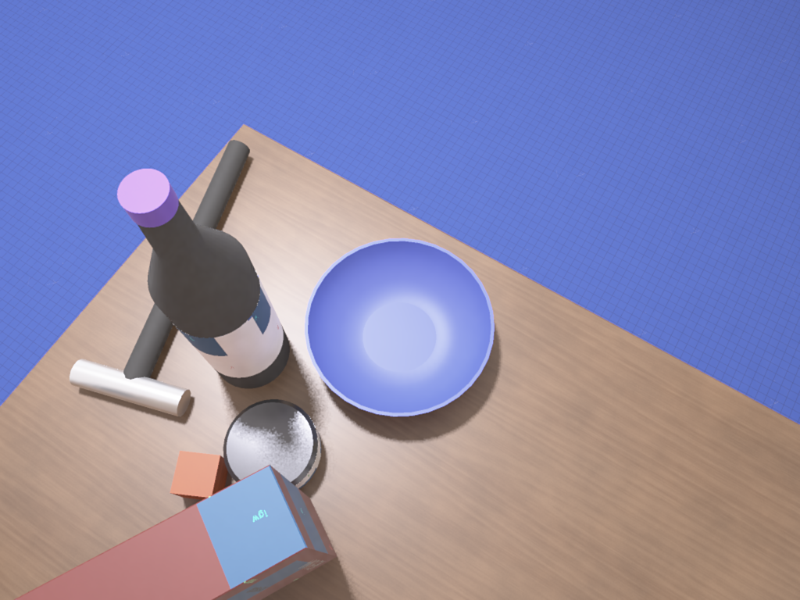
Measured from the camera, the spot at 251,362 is 58.3 cm away.
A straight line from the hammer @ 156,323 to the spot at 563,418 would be 40.4 cm long.
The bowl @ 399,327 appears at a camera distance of 66.9 cm.
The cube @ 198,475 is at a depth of 58.3 cm.
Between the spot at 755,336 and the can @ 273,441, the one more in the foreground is the can @ 273,441.
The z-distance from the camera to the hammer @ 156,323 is 64.9 cm.
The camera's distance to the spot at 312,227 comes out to 71.8 cm.
